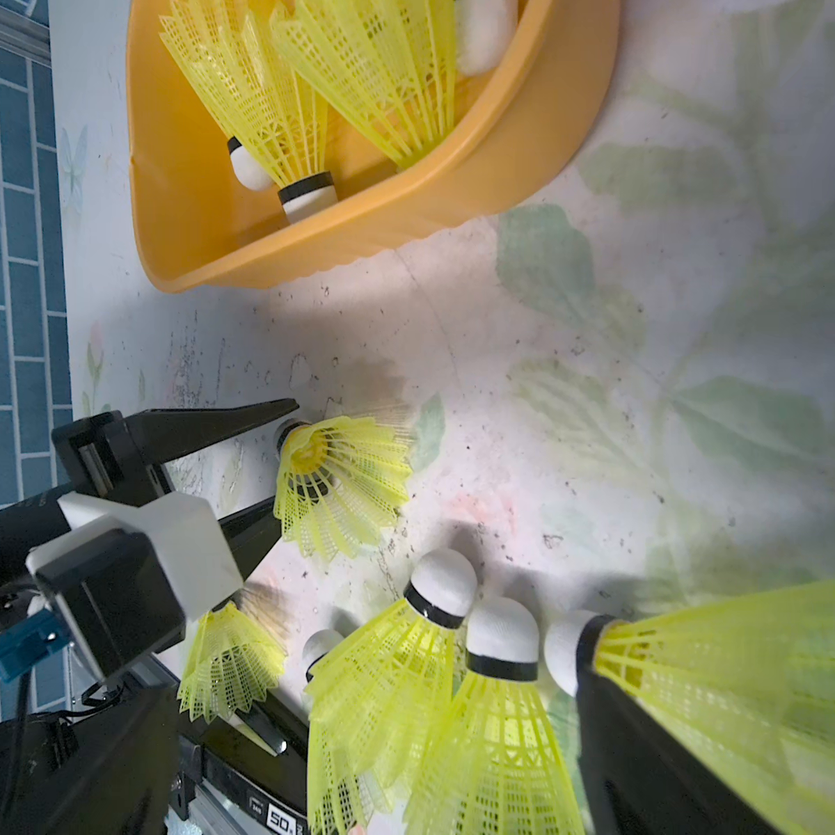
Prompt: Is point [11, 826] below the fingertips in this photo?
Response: Yes.

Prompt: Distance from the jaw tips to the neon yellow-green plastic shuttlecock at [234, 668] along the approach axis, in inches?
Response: Roughly 5.6 in.

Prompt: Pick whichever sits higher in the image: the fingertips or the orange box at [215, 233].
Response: The orange box at [215, 233] is higher in the image.

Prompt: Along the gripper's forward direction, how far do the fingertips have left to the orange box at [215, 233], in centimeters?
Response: Approx. 24.8 cm.

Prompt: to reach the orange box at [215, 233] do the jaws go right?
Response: No

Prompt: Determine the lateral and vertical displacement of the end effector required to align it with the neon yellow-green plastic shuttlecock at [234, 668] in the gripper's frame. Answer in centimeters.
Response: Move 8.4 cm left and 17.3 cm down.

